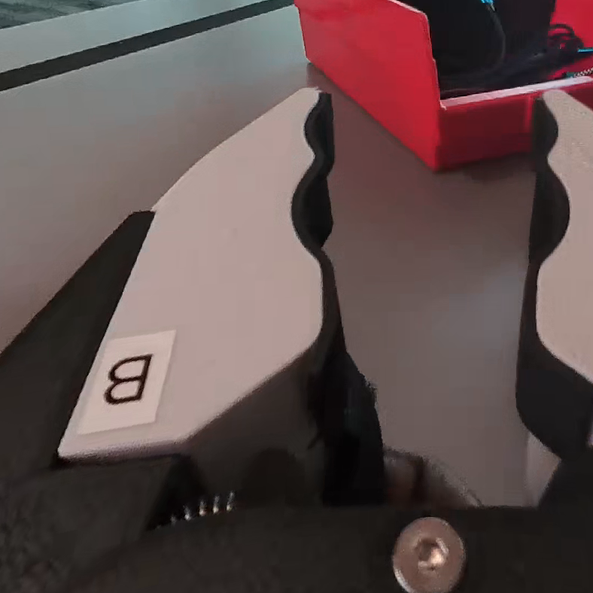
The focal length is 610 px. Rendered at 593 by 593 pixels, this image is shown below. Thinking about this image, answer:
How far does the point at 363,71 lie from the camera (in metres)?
0.415

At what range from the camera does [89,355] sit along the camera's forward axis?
86 millimetres

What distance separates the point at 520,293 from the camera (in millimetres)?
270

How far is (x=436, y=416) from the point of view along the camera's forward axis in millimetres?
228

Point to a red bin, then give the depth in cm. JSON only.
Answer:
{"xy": [368, 34], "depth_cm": 38.2}

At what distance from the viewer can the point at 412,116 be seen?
1.168 ft

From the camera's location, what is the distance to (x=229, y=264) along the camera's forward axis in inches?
3.75
